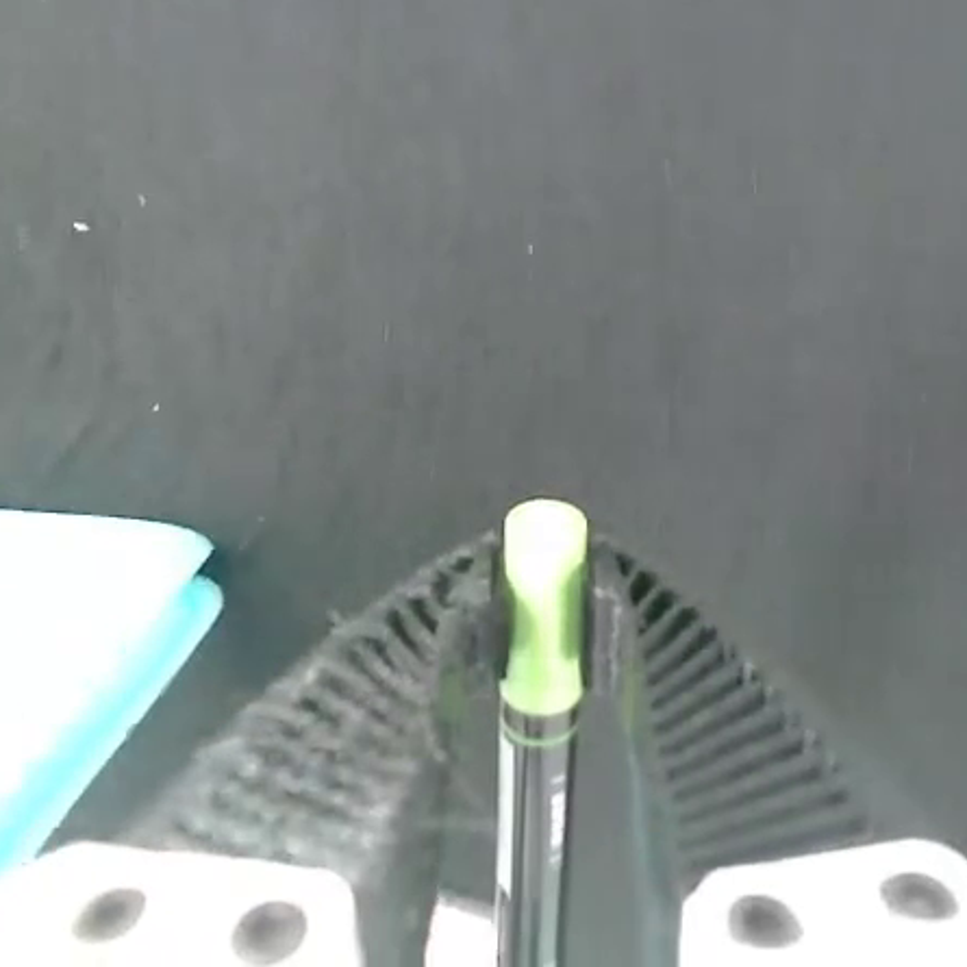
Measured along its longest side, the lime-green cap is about 2.9cm.
